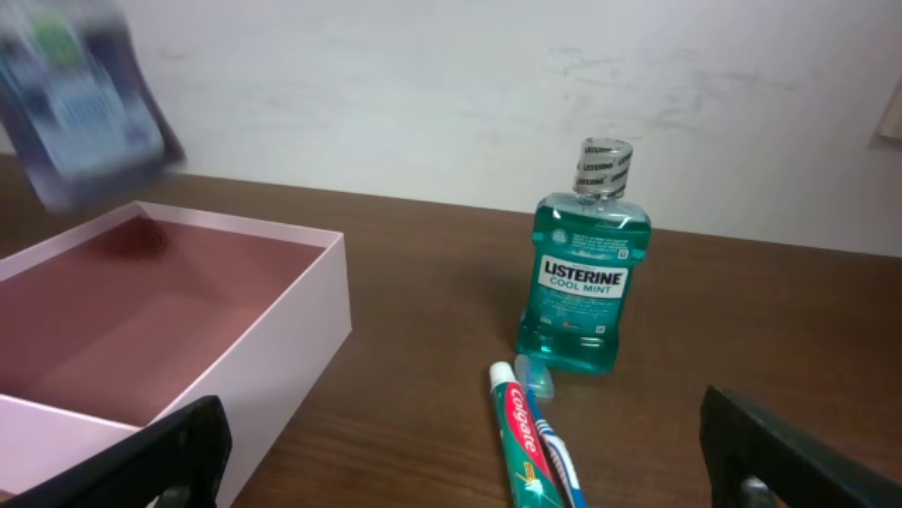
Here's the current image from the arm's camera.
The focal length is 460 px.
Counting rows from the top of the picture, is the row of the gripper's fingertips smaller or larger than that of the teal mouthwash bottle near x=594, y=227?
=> Larger.
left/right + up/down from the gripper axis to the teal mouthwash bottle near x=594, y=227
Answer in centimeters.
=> Right: 9.4 cm, then down: 3.8 cm.
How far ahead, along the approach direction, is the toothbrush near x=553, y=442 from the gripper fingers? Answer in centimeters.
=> About 13.5 cm.
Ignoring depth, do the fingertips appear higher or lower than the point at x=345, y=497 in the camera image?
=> Higher.
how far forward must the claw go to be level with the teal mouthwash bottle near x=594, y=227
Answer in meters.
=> About 0.206 m.
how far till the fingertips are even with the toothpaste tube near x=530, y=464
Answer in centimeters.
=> About 11.7 cm.
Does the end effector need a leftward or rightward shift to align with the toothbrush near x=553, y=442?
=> Right.
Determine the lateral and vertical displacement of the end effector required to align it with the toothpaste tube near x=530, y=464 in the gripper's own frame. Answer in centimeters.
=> Right: 4.7 cm, then down: 14.9 cm.
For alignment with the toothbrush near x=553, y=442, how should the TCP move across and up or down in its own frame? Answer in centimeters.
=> Right: 6.4 cm, then down: 15.1 cm.
